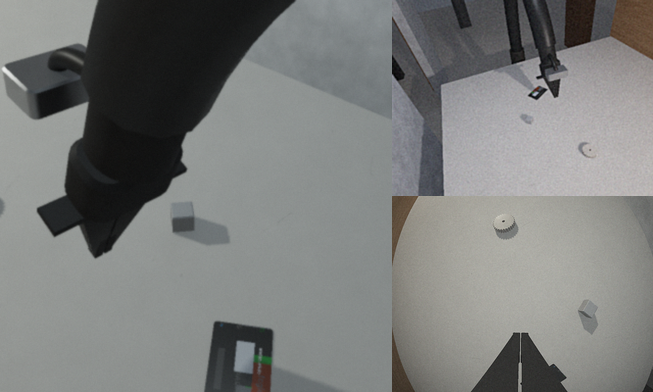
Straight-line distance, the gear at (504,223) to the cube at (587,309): 23 centimetres.
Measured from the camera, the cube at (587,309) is 17 centimetres away.
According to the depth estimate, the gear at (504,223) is 20 centimetres from the camera.
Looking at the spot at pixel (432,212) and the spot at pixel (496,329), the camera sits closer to the spot at pixel (496,329).
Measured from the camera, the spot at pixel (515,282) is 20 centimetres away.
